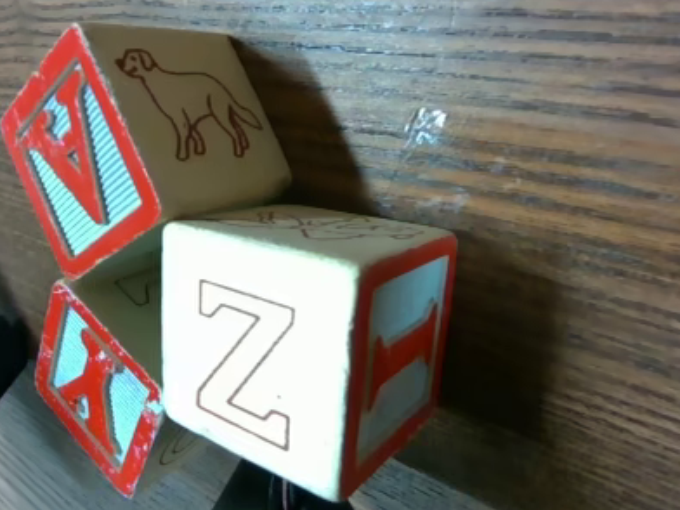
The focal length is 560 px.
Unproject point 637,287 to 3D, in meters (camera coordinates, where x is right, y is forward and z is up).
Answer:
(0.037, 0.073, -0.004)

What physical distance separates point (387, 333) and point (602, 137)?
1.39 inches

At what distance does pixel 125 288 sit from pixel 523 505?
2.87 inches

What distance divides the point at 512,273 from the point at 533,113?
22mm

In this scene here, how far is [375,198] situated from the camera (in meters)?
0.089

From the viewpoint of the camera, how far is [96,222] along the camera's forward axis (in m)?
0.080

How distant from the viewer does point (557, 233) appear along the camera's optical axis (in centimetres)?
7.6

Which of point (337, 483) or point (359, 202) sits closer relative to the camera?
point (337, 483)

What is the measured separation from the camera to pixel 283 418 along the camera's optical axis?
0.067m

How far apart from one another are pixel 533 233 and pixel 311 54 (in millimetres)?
43

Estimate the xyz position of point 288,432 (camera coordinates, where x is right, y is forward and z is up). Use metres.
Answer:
(-0.006, 0.068, -0.021)

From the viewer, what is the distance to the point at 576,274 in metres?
0.077

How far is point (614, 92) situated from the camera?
0.227 ft

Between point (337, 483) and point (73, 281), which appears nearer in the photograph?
point (337, 483)

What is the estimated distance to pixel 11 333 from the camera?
159mm

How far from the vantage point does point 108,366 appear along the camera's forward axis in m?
0.088

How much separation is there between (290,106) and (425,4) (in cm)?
2.7

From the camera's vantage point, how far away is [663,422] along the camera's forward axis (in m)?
0.076

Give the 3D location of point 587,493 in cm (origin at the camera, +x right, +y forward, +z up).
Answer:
(3.5, 8.3, -3.4)

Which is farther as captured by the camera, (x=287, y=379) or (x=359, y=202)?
(x=359, y=202)

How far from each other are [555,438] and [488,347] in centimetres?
1.6
